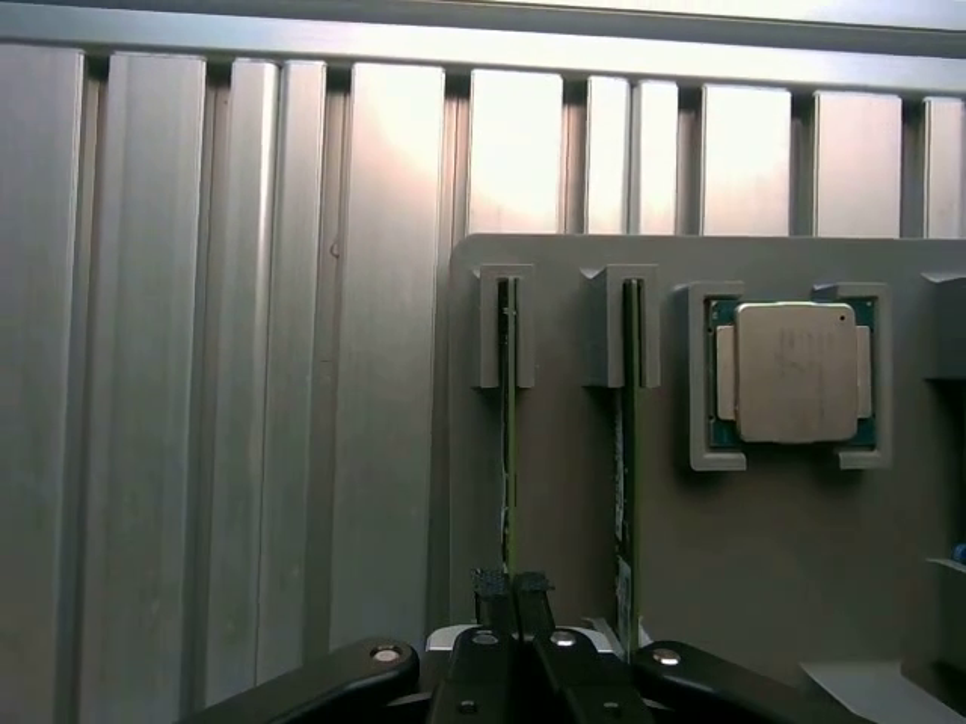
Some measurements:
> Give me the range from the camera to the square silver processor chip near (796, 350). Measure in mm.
180 millimeters
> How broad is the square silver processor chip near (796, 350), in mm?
38 millimeters
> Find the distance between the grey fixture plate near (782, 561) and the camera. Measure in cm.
19.3 centimeters
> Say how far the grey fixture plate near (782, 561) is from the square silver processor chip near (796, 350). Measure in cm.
7.0 centimeters
